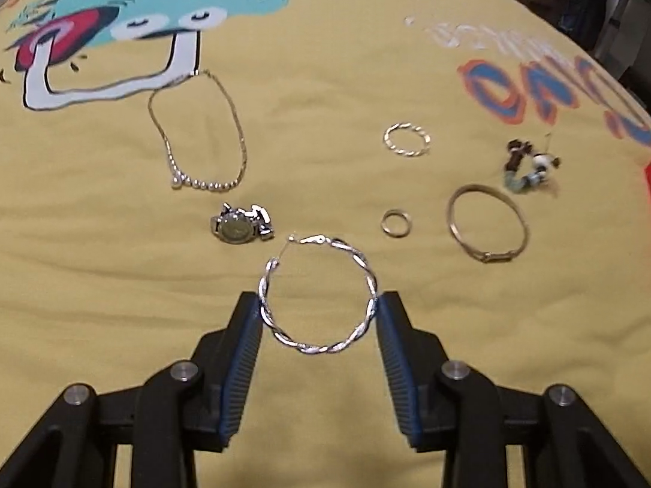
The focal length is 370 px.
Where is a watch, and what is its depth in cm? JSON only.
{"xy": [237, 224], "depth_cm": 23.7}
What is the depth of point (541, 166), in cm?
29.1
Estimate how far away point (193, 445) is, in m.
0.063
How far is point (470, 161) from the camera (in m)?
0.290
